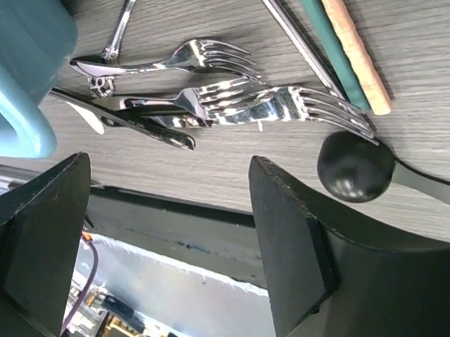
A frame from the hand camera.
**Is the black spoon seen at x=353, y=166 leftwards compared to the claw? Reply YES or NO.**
NO

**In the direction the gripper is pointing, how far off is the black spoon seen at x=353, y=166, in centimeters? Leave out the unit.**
2.3

